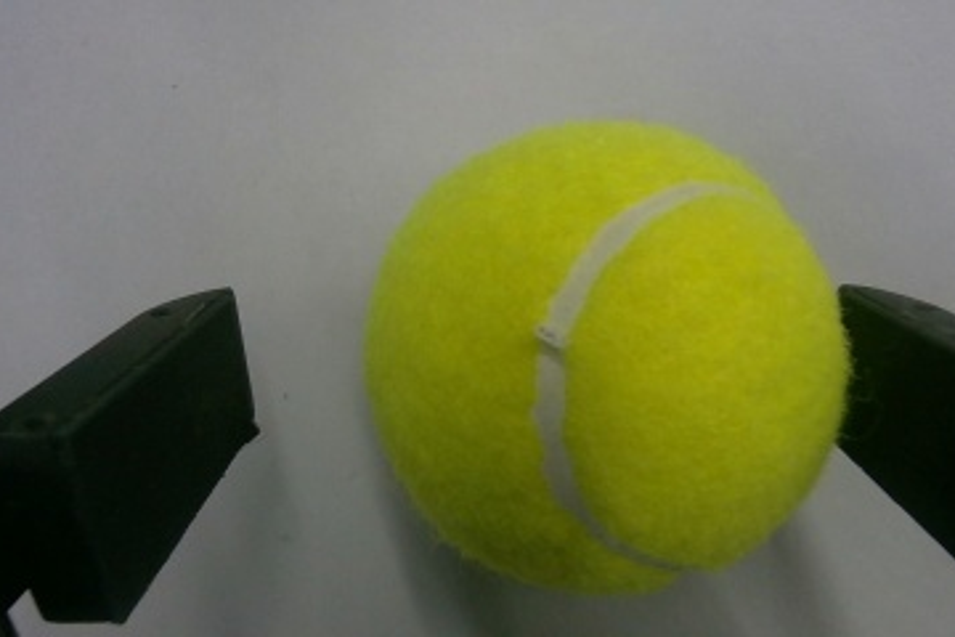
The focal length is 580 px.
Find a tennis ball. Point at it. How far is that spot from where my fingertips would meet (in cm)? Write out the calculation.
Where the fingertips would meet: at (535, 351), depth: about 11.2 cm
Tennis ball: at (606, 341), depth: about 5.8 cm
Ahead = object depth - fingertip depth = 5.8 - 11.2 = -5.4 cm
Right of the fingertips: about 0.3 cm
Down from the fingertips: about -0.4 cm
Straight-line distance = sqrt(ahead^2 + right^2 + down^2) = sqrt((-5.4)^2 + 0.3^2 + (-0.4)^2) = 5.4 cm
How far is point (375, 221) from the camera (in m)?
0.133
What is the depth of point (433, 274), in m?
0.069
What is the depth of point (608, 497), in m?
0.060
